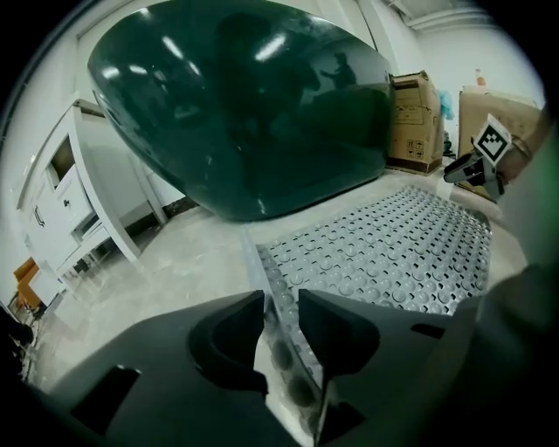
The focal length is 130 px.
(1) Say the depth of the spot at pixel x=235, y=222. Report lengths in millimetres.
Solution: Close to 455 millimetres.
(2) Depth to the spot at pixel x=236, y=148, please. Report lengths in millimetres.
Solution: 239 millimetres or so.
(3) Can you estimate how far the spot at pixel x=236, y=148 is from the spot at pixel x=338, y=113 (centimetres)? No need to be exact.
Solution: That's roughly 28 centimetres.
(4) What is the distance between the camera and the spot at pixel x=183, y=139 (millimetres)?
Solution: It's 197 millimetres away.
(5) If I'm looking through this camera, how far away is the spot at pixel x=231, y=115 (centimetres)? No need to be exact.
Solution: Approximately 19 centimetres.
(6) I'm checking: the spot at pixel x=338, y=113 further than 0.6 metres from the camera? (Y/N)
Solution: N.
